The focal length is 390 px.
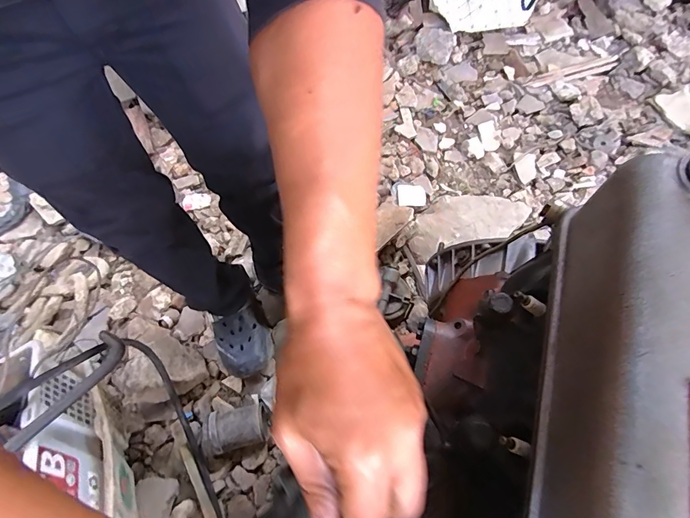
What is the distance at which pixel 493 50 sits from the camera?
138.6 centimetres

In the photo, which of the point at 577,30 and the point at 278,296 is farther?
the point at 577,30

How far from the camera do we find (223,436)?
766mm

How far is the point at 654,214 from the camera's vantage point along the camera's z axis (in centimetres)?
21.5

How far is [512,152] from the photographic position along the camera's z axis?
3.787 feet

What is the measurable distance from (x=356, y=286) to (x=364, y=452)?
0.080 m

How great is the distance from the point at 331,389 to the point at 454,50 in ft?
4.935

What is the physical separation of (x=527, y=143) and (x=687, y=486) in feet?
3.865

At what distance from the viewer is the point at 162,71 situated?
0.437 metres

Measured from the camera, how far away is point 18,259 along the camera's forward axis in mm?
1049

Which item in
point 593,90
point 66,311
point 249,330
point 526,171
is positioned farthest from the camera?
point 593,90

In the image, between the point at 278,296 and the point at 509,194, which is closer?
the point at 278,296

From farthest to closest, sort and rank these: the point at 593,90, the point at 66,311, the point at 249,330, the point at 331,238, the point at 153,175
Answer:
the point at 593,90 → the point at 66,311 → the point at 249,330 → the point at 153,175 → the point at 331,238

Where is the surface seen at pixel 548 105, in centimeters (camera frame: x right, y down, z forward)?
(65.3, -49.2, 125.1)

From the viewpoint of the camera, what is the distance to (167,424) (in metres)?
0.853

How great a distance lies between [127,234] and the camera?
1.869 ft

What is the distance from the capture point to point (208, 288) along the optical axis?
73.9cm

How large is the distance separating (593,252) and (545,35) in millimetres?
1482

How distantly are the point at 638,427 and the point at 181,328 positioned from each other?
0.970 metres

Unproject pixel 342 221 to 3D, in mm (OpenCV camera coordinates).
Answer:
(-1, -20, 205)

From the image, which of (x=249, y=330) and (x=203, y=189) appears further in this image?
(x=203, y=189)

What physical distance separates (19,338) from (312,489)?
106.5cm

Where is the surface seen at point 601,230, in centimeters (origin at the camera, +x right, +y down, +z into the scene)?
(16.9, -1.9, 25.6)
